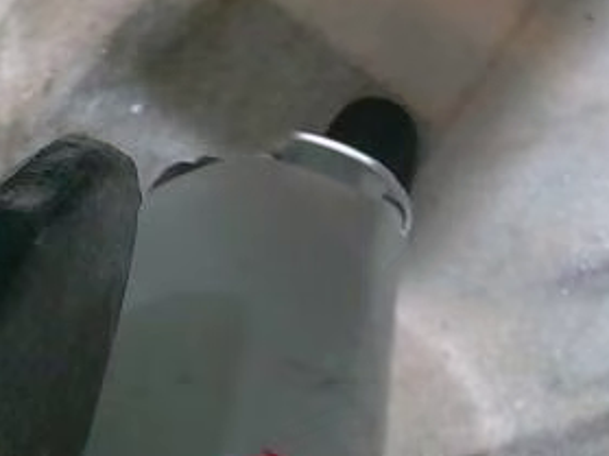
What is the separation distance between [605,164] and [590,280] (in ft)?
0.279

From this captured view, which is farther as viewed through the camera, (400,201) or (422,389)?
(422,389)

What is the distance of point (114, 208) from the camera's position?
9.4 cm

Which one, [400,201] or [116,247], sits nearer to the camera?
[116,247]

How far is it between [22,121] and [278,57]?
0.619 feet

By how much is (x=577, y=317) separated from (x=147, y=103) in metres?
0.348

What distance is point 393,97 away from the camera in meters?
0.635

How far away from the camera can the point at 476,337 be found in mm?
648

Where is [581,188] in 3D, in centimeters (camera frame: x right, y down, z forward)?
(20.1, -2.9, 63.7)

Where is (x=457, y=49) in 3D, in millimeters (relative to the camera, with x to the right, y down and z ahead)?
(111, -131, 632)

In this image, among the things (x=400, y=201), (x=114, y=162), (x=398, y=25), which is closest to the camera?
(x=114, y=162)

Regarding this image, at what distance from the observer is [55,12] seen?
2.076ft

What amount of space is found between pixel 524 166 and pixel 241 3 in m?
0.238

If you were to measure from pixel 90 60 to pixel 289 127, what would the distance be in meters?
0.151

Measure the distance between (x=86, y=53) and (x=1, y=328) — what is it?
59.9 centimetres

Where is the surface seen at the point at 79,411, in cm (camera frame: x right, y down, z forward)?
(-2.1, 1.7, 8.6)

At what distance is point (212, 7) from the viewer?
633 millimetres

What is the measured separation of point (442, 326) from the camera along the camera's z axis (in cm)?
64.8

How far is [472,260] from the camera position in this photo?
642mm

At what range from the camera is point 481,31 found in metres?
0.631

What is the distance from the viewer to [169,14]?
633 millimetres

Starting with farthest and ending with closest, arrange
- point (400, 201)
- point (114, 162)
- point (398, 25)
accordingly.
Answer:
point (398, 25), point (400, 201), point (114, 162)
